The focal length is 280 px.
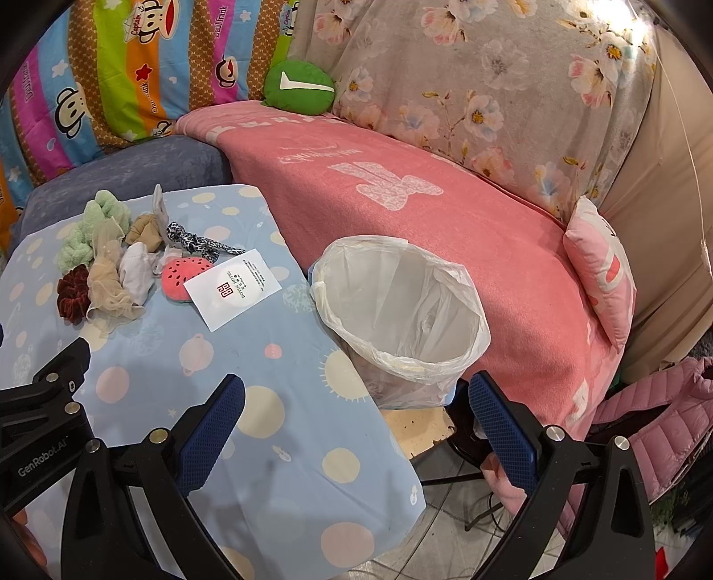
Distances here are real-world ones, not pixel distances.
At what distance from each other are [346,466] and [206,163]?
0.855m

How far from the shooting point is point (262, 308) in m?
0.319

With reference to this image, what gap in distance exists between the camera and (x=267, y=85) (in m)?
0.958

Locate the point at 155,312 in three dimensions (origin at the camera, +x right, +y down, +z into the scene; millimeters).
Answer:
(-245, 15, 267)

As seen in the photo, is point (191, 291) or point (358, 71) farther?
point (358, 71)

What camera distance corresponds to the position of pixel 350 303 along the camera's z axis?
1.679 ft

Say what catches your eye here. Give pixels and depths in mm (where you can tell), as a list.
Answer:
- table (285, 446): 217 mm
- bin (403, 312): 511 mm
- pink jacket (660, 428)

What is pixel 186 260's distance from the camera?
0.288m

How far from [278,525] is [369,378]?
0.673 ft

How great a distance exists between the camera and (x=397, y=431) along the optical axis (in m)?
0.488

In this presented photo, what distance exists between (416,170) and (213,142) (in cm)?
65.0

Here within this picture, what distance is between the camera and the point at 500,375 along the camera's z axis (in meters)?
0.441

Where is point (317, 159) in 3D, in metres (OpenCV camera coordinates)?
(-0.099, -0.341, 0.607)

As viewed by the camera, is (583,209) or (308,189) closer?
(308,189)

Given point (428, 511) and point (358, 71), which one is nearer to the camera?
point (428, 511)

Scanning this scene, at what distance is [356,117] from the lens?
3.526ft

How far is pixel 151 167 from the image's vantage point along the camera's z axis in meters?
0.559

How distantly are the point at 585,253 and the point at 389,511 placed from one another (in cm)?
67.6
